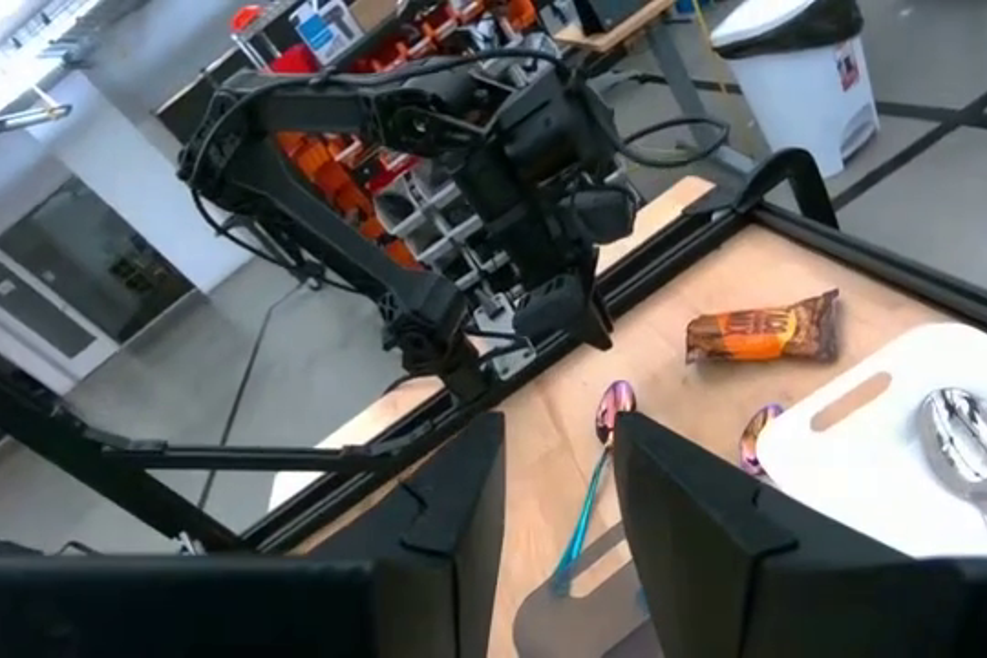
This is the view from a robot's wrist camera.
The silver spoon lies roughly 35.0 cm from the fingertips.
